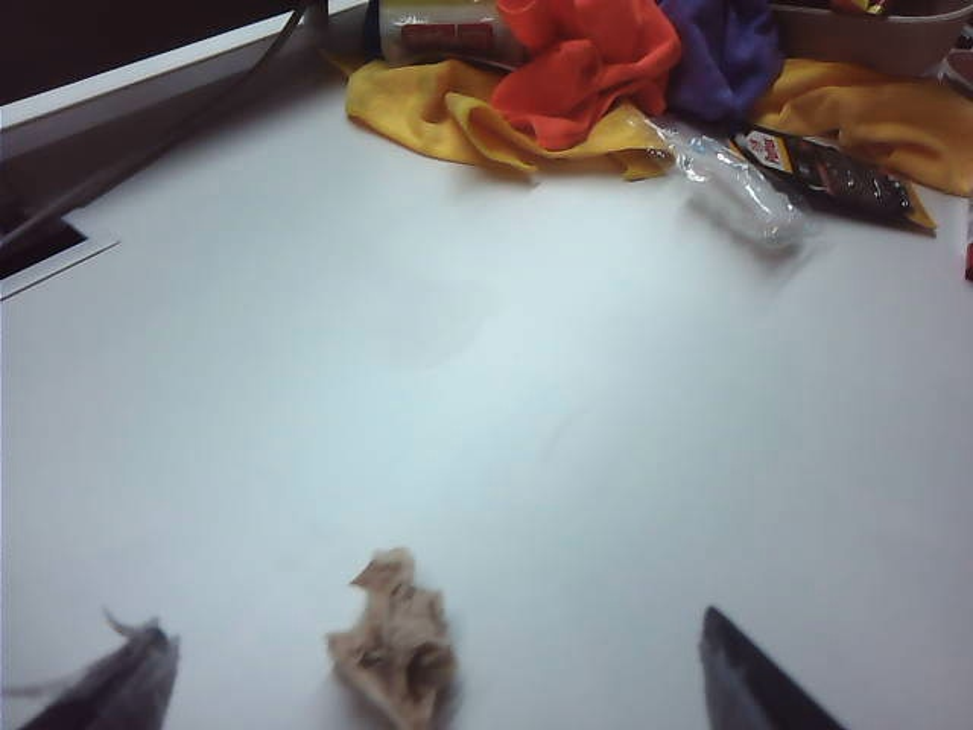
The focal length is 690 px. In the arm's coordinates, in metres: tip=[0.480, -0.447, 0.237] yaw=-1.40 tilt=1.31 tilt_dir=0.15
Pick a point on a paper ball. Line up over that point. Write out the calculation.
Paper ball: at (394, 645)
Going straight down, the gripper lands: below the image
Offset right in the image ≈ -0.014 m
Offset up in the image ≈ 0.066 m
Image right, in the arm's axes = (cos(yaw), sin(yaw)) = (cos(-1.40), sin(-1.40)) = (0.170, -0.985)
Image up, in the arm's axes = (-sin(yaw), cos(yaw)) = (0.985, 0.170)
Move = offset right × image right + offset up × image up = -0.014 × (0.170, -0.985) + 0.066 × (0.985, 0.170) = (0.063, 0.025) m
Target = tip + move = (0.480, -0.447) + (0.063, 0.025) = (0.543, -0.422) m
Distance to move = √(0.063² + 0.025²) = 0.068 m
Lined up already (within 0.02 m)? 0.068 ≥ 0.02, so no
